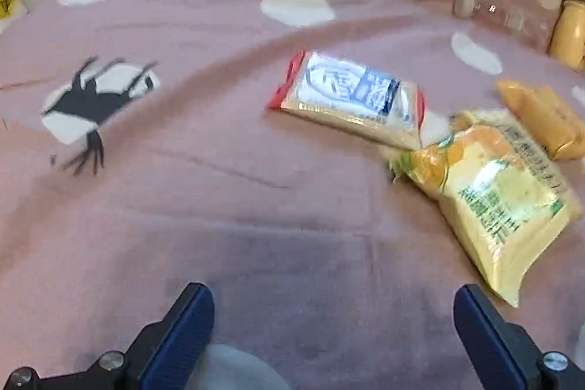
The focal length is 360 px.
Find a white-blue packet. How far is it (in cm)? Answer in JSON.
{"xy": [349, 96], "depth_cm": 20.5}
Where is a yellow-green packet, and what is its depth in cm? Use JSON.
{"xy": [494, 198], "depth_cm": 16.4}
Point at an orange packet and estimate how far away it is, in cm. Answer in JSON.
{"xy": [549, 120], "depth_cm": 25.0}
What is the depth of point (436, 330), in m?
0.137
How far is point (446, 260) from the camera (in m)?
0.162
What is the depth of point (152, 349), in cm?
7.5
